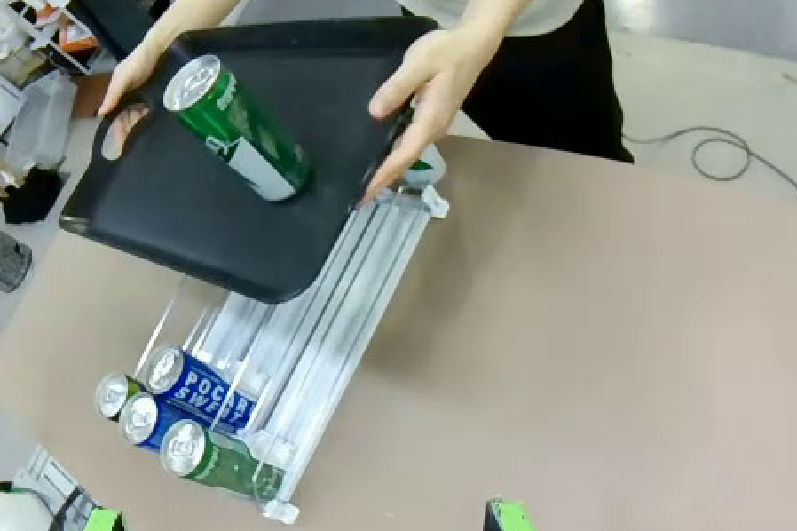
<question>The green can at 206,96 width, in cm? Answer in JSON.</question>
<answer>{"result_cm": 4.8}</answer>
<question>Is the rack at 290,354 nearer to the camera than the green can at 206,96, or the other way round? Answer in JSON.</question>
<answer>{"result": "green can"}</answer>
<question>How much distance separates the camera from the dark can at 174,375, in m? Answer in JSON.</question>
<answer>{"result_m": 0.603}</answer>
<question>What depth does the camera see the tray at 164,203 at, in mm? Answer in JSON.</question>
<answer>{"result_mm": 643}</answer>
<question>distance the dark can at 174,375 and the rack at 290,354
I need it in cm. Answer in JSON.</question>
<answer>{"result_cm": 15.5}</answer>
